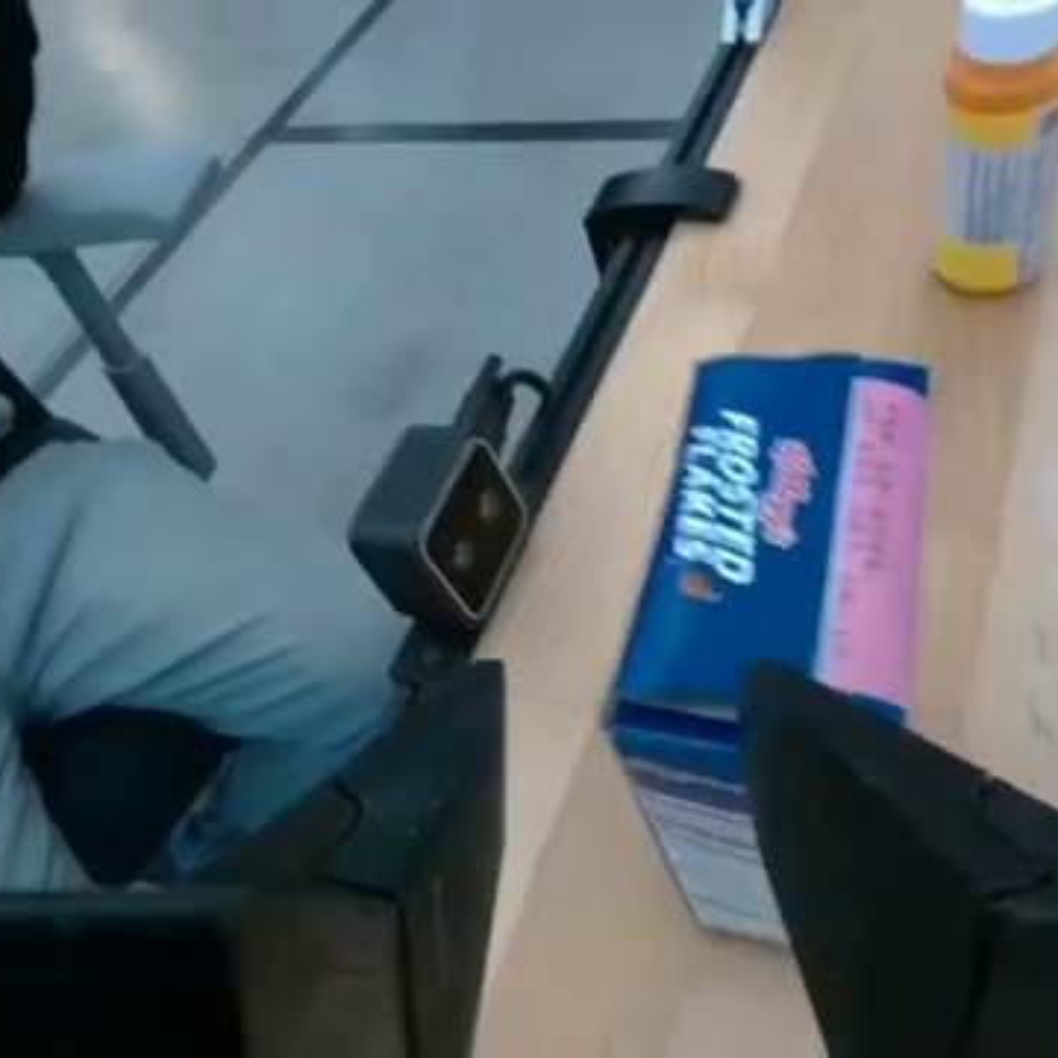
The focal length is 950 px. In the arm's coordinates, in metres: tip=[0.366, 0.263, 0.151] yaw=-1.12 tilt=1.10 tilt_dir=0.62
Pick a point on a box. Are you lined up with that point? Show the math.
Box: pixel (777, 636)
Where the gripper would land if it went straight down: (778, 1018)
Offset right in the picture: about 0.018 m
Offset up in the picture: about 0.017 m
Picture right, in the arm's axes = (cos(yaw), sin(yaw)) = (cos(-1.12), sin(-1.12)) = (0.436, -0.900)
Picture up, in the arm's axes = (-sin(yaw), cos(yaw)) = (0.900, 0.436)
Move = offset right * picture right + offset up * picture up = 0.018 * (0.436, -0.900) + 0.017 * (0.900, 0.436) = (0.023, -0.009) m
New position = tip + move = (0.366, 0.263) + (0.023, -0.009) = (0.389, 0.254) m
Length of the move = sqrt(0.023^2 + (-0.009)^2) = 0.025 m
Lined up (within 0.02 m)? 0.025 >= 0.02, so no
